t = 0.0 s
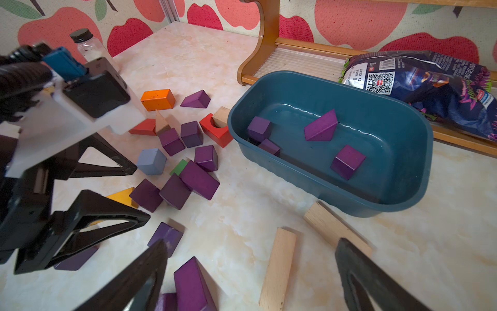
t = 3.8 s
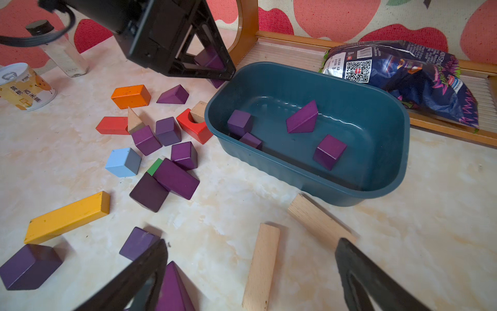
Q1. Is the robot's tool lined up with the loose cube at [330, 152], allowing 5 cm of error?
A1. No.

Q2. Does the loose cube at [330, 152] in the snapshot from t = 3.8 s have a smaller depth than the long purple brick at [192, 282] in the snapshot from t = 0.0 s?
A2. No.

